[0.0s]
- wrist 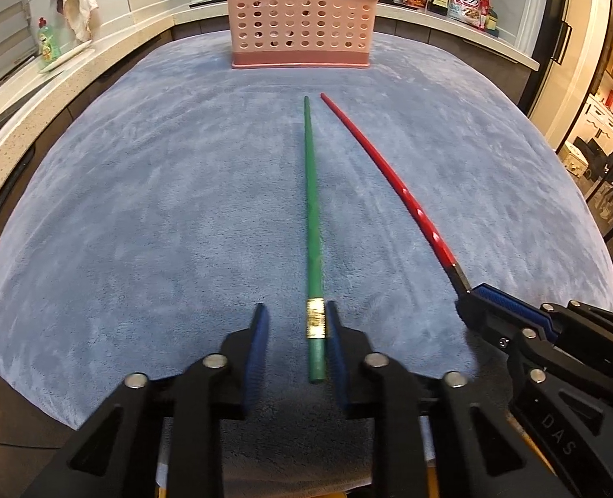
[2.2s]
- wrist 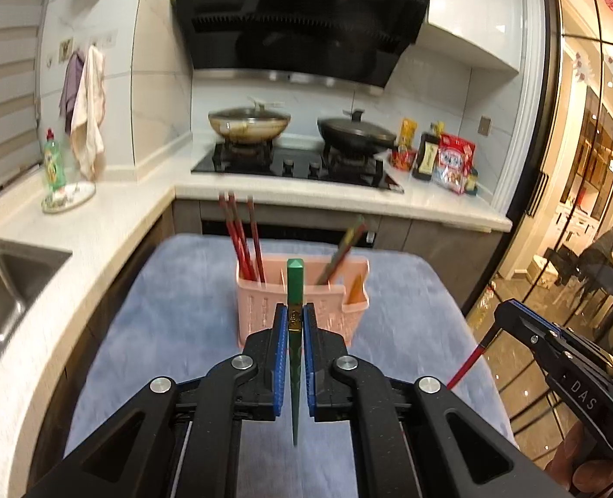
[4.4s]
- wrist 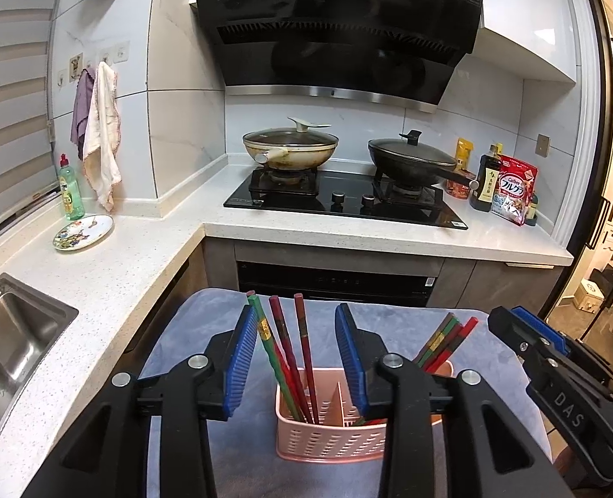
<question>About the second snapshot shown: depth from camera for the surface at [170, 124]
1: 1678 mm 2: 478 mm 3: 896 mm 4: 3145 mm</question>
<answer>3</answer>
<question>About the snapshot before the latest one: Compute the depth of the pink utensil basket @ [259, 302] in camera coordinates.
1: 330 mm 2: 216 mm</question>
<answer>1</answer>
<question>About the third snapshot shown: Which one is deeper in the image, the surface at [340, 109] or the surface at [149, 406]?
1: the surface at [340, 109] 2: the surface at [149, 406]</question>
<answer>1</answer>
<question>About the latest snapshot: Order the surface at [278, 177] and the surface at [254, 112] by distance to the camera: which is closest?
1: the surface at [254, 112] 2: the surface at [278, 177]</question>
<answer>2</answer>
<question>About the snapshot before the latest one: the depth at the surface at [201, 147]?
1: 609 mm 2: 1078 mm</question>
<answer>2</answer>
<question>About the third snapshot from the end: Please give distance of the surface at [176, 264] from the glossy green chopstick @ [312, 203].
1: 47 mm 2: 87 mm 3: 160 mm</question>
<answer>2</answer>
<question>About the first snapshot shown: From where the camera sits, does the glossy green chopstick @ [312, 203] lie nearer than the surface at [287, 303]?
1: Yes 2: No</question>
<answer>2</answer>
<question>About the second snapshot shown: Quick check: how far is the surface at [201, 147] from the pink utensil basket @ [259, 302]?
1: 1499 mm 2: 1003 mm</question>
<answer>2</answer>
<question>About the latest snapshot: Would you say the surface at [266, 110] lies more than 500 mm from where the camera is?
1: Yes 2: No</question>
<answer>1</answer>
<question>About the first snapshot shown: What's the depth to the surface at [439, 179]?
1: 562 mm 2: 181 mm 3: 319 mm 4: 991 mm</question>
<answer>2</answer>
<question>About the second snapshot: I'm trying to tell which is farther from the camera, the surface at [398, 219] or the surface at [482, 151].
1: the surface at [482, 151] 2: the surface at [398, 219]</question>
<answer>1</answer>
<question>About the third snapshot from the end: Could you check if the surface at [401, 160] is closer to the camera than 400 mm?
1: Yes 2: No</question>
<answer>1</answer>
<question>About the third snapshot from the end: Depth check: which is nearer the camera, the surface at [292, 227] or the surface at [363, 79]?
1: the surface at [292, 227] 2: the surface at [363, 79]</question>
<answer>1</answer>
